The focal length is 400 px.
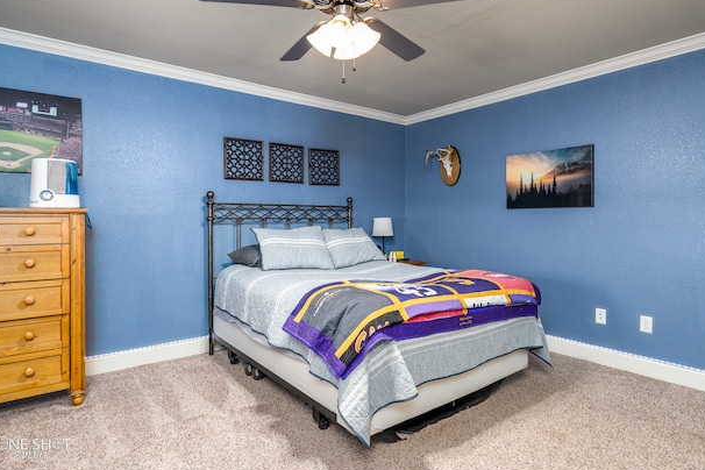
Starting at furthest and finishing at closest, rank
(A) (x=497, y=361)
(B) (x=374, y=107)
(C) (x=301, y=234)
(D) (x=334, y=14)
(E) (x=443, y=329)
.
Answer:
(B) (x=374, y=107) > (C) (x=301, y=234) > (A) (x=497, y=361) > (E) (x=443, y=329) > (D) (x=334, y=14)

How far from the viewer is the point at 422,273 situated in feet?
9.98

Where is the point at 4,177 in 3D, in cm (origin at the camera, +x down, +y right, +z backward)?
(-39, -236, -267)

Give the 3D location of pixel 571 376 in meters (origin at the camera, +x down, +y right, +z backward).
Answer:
(1.06, 1.64, -3.02)

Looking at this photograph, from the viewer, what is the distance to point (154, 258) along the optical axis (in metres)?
3.27

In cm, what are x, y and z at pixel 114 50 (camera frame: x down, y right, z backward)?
(-139, -179, -297)

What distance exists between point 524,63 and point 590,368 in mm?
2497

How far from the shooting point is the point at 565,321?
3.55m

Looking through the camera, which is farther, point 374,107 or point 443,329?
point 374,107

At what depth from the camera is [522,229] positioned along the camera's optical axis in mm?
3844

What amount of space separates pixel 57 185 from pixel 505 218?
12.2ft

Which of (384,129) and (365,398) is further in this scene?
(384,129)

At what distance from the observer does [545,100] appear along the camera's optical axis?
144 inches

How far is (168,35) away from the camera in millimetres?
2705

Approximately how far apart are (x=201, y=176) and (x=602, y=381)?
357 cm

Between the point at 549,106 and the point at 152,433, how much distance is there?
392cm

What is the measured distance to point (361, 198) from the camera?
4.63 m

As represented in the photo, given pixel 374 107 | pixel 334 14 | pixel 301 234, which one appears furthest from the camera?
pixel 374 107

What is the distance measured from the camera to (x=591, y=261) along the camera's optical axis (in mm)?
3364

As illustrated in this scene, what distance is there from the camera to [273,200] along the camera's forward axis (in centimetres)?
394

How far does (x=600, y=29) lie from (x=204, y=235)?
3.38 meters

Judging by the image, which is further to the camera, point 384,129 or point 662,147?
point 384,129

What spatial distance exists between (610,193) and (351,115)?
2.64 meters
